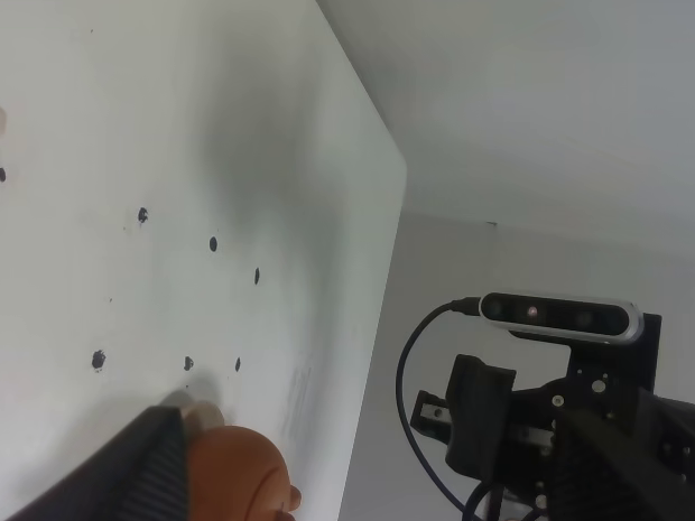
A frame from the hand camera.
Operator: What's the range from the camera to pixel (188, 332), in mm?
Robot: 356 millimetres
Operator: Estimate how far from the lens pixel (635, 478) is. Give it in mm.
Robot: 93 millimetres
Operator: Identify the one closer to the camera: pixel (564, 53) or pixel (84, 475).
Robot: pixel (84, 475)
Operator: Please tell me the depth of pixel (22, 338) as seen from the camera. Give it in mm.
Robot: 252 millimetres
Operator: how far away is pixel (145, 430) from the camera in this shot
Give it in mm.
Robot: 108 millimetres
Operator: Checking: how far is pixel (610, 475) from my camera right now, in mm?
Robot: 97 millimetres
